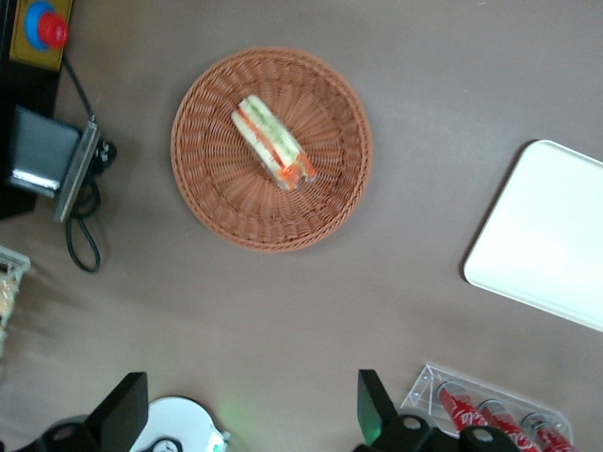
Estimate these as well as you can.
### Determine the length of the sandwich at (272, 142). Measure in centimetres.
14.4 centimetres.

### How much is the distance from the round reddish-brown basket at (217, 179) to the sandwich at (272, 142)? Measure in centimetres.
14.5 centimetres.

### Could you tell me whether the round reddish-brown basket at (217, 179) would fit into a gap 50 centimetres wide?
Yes.

### Is the sandwich at (272, 142)'s width under 3 centimetres?
No.

### depth check: the cream tray at (552, 236) vs the sandwich at (272, 142), which is farther
The cream tray.

